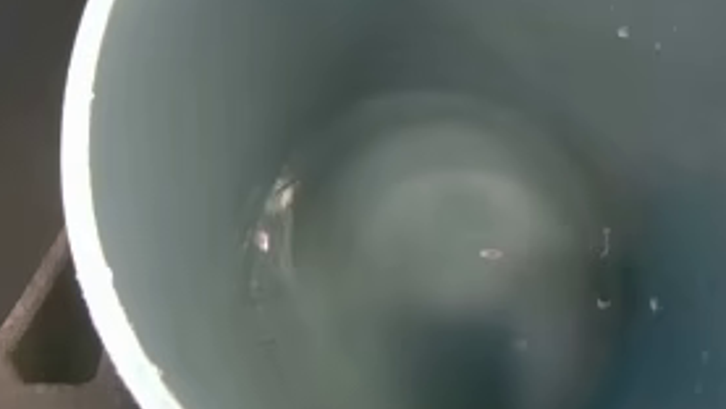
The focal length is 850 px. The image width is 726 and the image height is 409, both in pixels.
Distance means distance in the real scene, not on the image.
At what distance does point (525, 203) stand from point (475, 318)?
2.0cm

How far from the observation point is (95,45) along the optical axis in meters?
0.069

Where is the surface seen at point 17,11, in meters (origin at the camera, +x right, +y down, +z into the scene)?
(-0.110, -0.062, 0.272)

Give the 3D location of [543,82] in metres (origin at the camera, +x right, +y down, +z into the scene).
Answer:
(0.027, -0.018, 0.124)

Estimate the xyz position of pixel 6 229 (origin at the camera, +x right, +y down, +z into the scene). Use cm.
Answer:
(-11.0, 0.7, 26.7)

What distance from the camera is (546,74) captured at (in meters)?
0.121

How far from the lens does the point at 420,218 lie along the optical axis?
0.455 feet

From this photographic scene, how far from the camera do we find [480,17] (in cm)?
11.4

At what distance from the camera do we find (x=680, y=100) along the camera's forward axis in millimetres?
103

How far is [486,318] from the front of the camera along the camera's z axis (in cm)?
13.8

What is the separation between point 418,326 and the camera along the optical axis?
13.8 centimetres

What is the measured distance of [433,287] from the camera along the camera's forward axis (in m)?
0.138

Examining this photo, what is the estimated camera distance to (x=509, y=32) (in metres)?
0.116
